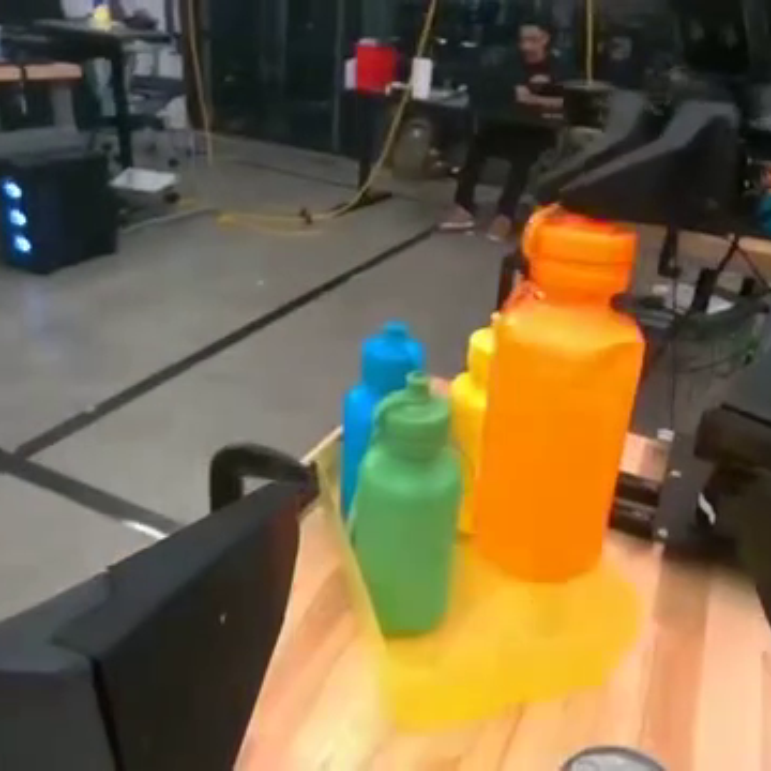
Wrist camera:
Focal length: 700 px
Determine whether the green bottle at column 403, row 510 is within 100 mm of the end-effector fingertips. Answer yes or no. Answer: no
Determine how far the end effector tips are from the blue bottle at column 386, row 367. A rough figure will do. Answer: Looks like 423 mm.
